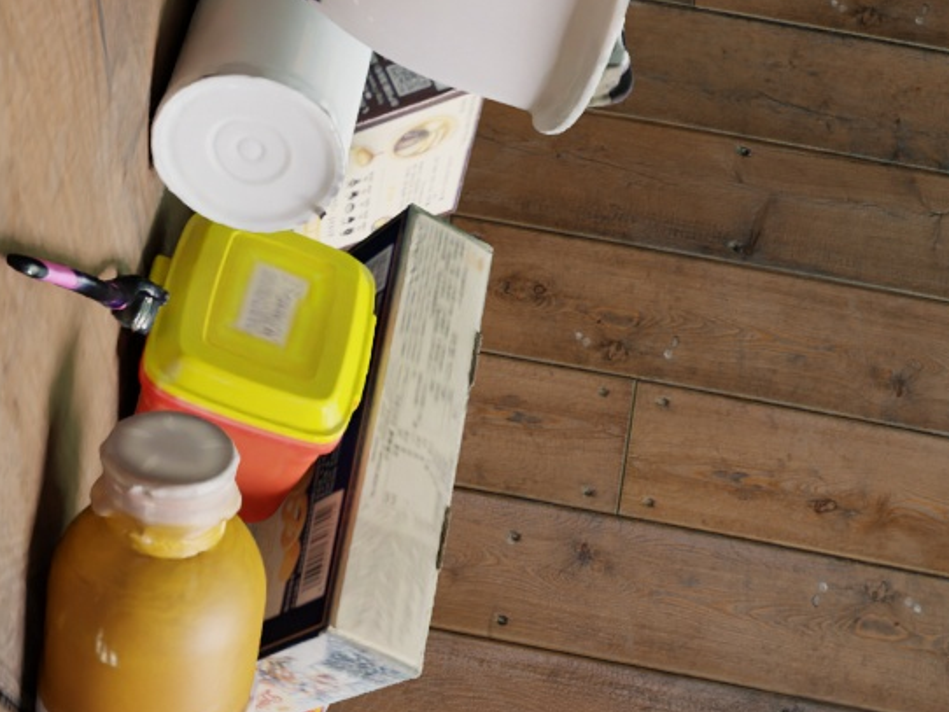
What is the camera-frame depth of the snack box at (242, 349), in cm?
57.4
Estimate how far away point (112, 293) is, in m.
0.430
